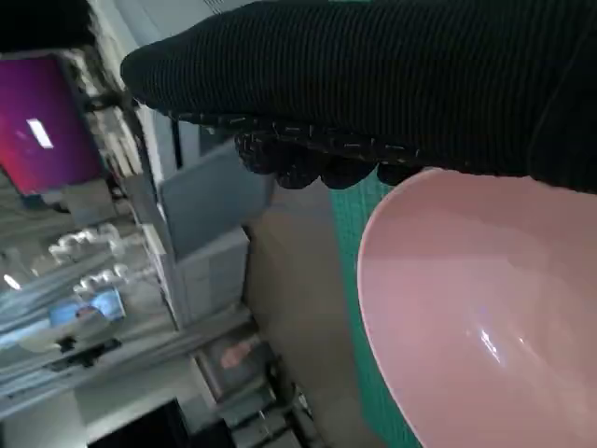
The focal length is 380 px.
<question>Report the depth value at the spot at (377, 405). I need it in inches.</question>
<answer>20.1</answer>
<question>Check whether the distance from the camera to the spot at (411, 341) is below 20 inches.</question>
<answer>Yes</answer>
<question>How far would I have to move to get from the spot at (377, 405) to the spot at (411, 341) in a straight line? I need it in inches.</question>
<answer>11.3</answer>
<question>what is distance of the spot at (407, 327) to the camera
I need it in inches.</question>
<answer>10.8</answer>
